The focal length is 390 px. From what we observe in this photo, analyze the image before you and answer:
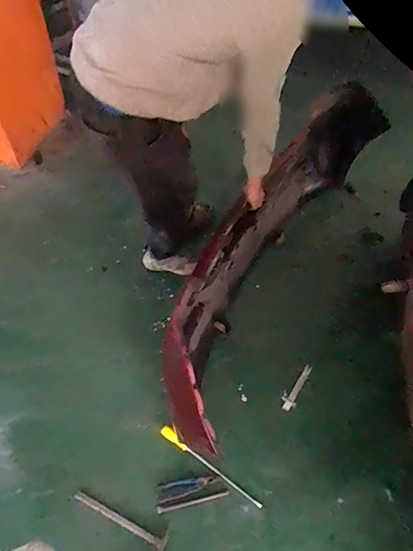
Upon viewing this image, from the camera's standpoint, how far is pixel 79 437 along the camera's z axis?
4.408 feet

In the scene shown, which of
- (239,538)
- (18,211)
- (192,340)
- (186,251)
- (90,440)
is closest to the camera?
(239,538)

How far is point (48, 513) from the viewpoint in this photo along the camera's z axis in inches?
46.71

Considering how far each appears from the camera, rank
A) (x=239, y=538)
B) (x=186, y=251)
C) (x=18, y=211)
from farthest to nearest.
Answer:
1. (x=18, y=211)
2. (x=186, y=251)
3. (x=239, y=538)

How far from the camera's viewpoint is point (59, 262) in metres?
1.87

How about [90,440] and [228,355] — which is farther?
[228,355]

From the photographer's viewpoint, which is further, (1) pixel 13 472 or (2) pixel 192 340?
(2) pixel 192 340

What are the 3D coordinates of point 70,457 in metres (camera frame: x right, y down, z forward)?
(-0.451, 0.604, 1.302)

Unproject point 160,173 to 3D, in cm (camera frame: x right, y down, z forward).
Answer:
(-14.9, -32.6, 126.0)

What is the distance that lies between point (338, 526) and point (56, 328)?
4.119ft

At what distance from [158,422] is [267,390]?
42.1 cm

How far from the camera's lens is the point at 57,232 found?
196.7cm

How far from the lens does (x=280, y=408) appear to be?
144.7 centimetres

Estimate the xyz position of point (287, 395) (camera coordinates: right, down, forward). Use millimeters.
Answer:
(301, 446, 1454)

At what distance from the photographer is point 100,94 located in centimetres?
100.2

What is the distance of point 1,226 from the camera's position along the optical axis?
1971 mm

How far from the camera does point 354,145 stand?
191.0cm

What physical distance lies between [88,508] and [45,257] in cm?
114.4

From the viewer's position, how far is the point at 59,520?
46.21 inches

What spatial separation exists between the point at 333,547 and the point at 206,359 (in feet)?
2.31

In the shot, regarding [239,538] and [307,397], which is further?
[307,397]

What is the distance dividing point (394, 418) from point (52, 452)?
1.14 meters

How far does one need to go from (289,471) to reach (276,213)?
120.9cm
